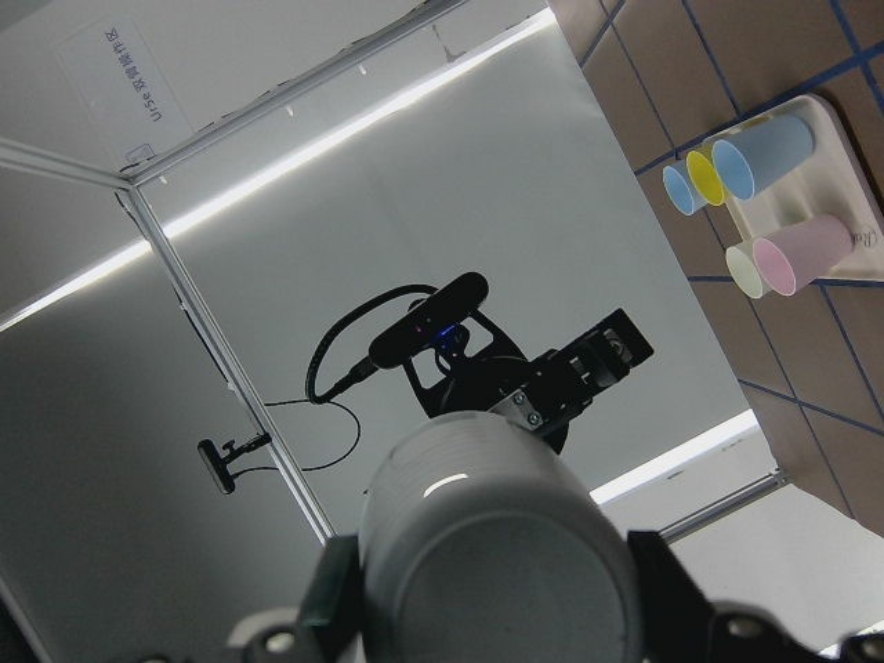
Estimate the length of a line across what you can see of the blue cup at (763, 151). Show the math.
True size ≈ 6.4 cm
Edge pixels: (752, 127), (777, 179)
Size in the image = √((777 − 752)² + (179 − 127)²) = 58 px
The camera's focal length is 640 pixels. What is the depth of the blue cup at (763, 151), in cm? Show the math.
Distance = focal length × true size ÷ size in the image = 640 × 6.4 ÷ 58 = 70.6 cm
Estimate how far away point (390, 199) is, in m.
2.579
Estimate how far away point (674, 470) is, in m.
2.627
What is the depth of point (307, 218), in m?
2.589
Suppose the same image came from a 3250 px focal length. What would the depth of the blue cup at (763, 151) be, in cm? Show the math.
Distance = focal length × true size ÷ size in the image = 3250 × 6.4 ÷ 58 = 358.6 cm
